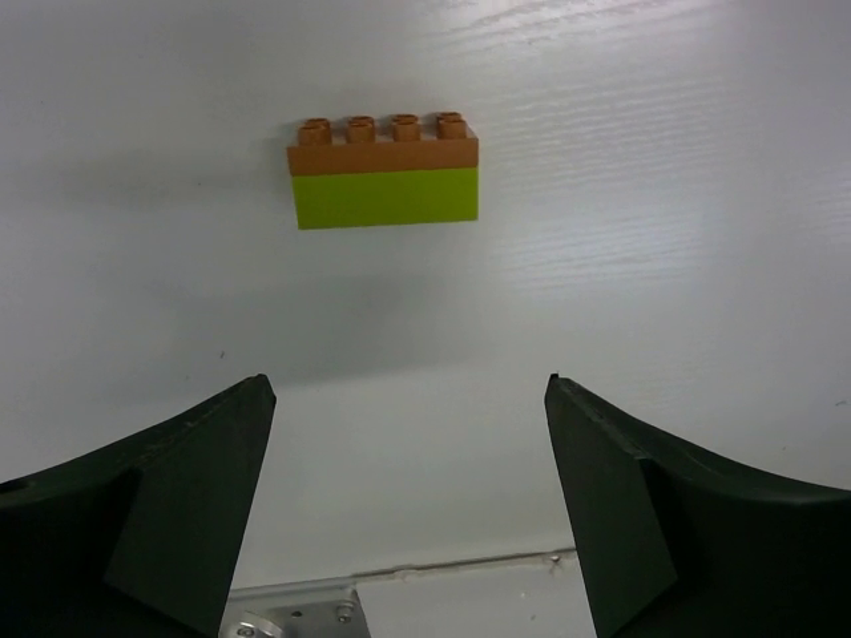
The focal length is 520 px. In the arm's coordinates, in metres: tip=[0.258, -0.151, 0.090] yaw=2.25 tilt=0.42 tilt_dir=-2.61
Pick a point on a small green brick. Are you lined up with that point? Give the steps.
Small green brick: pixel (350, 200)
Spot straight below the gripper: (400, 274)
Error right in the image ≈ -0.017 m
Error up in the image ≈ 0.041 m
Image right, in the arm's axes = (cos(yaw), sin(yaw)) = (cos(2.25), sin(2.25)) = (-0.628, 0.778)
Image up, in the arm's axes = (-sin(yaw), cos(yaw)) = (-0.778, -0.628)
Move = error right · image right + error up · image up = -0.017 · (-0.628, 0.778) + 0.041 · (-0.778, -0.628) = (-0.021, -0.039) m
Goal = tip + move = (0.258, -0.151) + (-0.021, -0.039) = (0.237, -0.190) m
Length of the move = √((-0.021)² + (-0.039)²) = 0.044 m
Lined up (within 0.02 m)? 0.044 ≥ 0.02, so no
